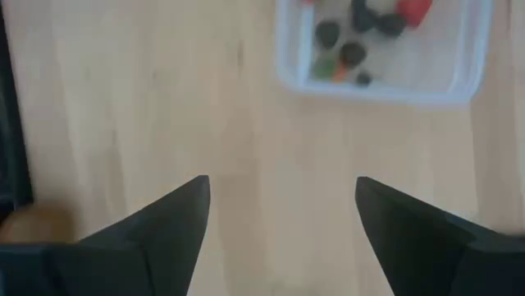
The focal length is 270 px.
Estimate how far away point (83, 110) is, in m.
0.272
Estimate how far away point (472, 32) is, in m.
0.279
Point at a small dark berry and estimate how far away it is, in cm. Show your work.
Position in the image: (390, 21)
Opposite edges: (376, 25), (406, 25)
Apparent size = 406 − 376 = 30 px
Actual size ≈ 3.0 cm
Depth = focal length × actual size ÷ apparent size = 270 × 3.0 ÷ 30 = 27.0 cm
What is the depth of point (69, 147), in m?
0.273
